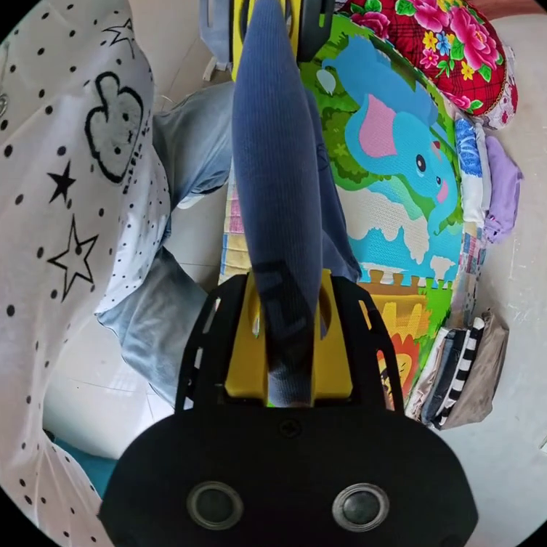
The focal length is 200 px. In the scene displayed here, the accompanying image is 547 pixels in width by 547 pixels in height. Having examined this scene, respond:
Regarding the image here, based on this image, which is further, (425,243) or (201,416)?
(425,243)

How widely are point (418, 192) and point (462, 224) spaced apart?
31.5 cm

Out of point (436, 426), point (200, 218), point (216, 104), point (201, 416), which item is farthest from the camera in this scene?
point (200, 218)

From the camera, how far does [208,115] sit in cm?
35.6

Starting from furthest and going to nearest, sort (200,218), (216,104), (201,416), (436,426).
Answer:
1. (200,218)
2. (436,426)
3. (216,104)
4. (201,416)

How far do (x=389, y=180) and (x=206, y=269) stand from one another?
0.742 meters

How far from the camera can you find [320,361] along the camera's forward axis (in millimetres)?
67

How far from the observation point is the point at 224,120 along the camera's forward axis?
37.3cm

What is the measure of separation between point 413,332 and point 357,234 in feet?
1.201

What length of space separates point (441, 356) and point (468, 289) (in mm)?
337

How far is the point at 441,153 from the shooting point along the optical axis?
425mm

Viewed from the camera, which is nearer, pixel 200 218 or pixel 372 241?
pixel 372 241

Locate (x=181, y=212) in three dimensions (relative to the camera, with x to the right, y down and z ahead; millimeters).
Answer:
(-385, -251, 788)

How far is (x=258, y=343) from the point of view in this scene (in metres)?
0.075

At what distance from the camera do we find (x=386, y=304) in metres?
0.426

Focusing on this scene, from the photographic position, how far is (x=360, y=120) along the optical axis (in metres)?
0.328

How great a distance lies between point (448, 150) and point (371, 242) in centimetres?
50.6

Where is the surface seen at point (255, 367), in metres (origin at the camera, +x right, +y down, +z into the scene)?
(-0.007, 0.033, 0.067)

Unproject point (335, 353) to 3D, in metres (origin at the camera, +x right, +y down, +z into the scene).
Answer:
(0.022, 0.029, 0.069)

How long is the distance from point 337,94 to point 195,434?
0.502m

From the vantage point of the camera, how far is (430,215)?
1.440 feet

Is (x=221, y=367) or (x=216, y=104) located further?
(x=216, y=104)

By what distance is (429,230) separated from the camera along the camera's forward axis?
0.446 m
